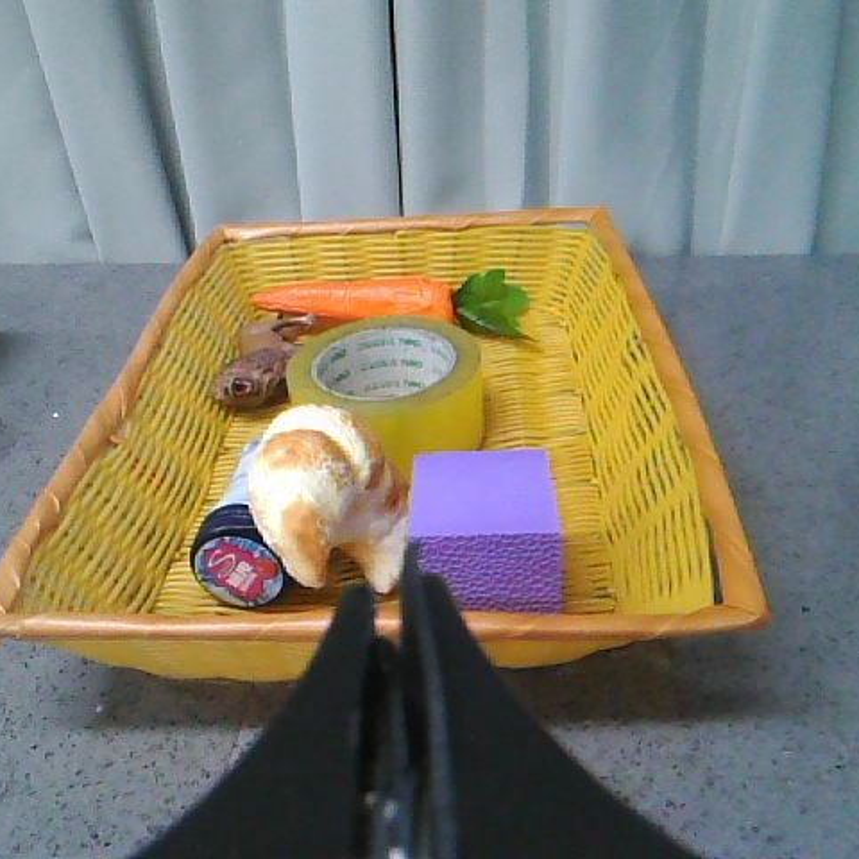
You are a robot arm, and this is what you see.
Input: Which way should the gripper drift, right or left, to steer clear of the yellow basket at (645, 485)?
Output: left
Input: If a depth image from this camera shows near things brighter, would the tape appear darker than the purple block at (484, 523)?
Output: yes
